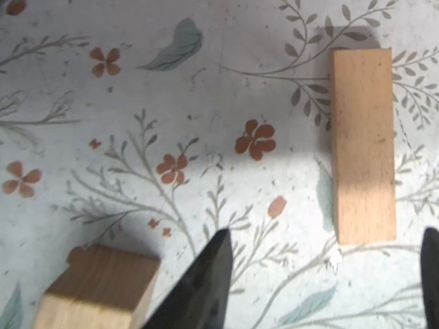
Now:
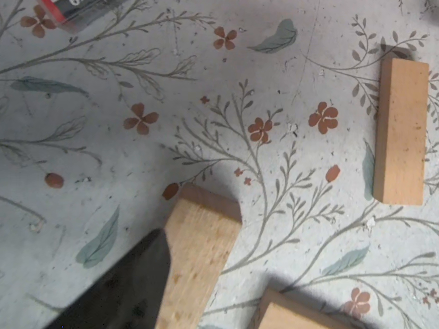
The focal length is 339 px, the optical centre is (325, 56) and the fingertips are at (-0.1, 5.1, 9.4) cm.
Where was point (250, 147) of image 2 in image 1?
[163, 191]
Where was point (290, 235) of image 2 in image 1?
[231, 285]
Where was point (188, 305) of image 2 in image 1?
out of view
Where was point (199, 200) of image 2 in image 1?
[77, 288]
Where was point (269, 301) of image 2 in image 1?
out of view
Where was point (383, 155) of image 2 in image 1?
[334, 183]
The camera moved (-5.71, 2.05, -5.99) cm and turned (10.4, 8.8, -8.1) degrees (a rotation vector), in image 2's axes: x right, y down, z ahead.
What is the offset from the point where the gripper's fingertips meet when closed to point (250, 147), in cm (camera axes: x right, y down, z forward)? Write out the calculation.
In image 1: (163, 191)
Lens distortion: small
Without the rotation = (163, 191) rotated by (-10.4, -8.8, 8.1) degrees = (46, 253)
Parallax in x = 46 - 250 = -204 px
Pixels from centre = 46 - 325 = -279 px
Depth = (focal length · move right - pixels from centre · move ahead) / parallax = (339 · (-5.71) - (-279) · (-5.99)) / (-204) = (-1935.69 - 1671.21) / (-204) = -3606.9 / (-204) = 17.7 cm
Right of the camera ≈ -3.9 cm
Down from the camera ≈ 4.5 cm
Offset = (right, down, depth) - fingertips = (-3.9, 4.5, 17.7) - (-0.1, 5.1, 9.4) = (-3.8, -0.6, 8.3) cm
Between the fingers? no
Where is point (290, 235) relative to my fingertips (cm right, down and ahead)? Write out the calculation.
In image 1: (231, 285)
Lens distortion: small
Without the rotation = (231, 285) rotated by (-10.4, -8.8, 8.1) degrees = (106, 386)
Parallax in x = 106 - 290 = -184 px
Pixels from centre = 106 - 325 = -219 px
Depth = (focal length · move right - pixels from centre · move ahead) / parallax = (339 · (-5.71) - (-219) · (-5.99)) / (-184) = (-1935.69 - 1311.81) / (-184) = -3247.5 / (-184) = 17.6 cm
Right of the camera ≈ -1.8 cm
Down from the camera ≈ 8.7 cm
Offset = (right, down, depth) - fingertips = (-1.8, 8.7, 17.6) - (-0.1, 5.1, 9.4) = (-1.7, 3.6, 8.2) cm
Between the fingers? no
